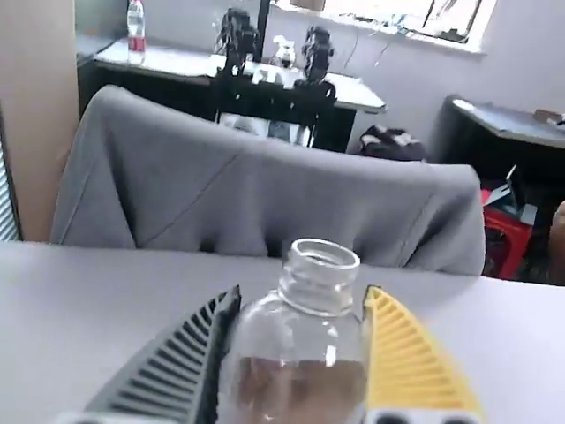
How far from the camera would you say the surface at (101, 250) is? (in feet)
1.7 ft
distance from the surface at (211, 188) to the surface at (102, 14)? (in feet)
4.4 ft
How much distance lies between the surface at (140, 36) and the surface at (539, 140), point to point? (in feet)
5.4 ft
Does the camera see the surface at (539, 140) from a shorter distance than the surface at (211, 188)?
no
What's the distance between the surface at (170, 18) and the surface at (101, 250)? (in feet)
5.5 ft
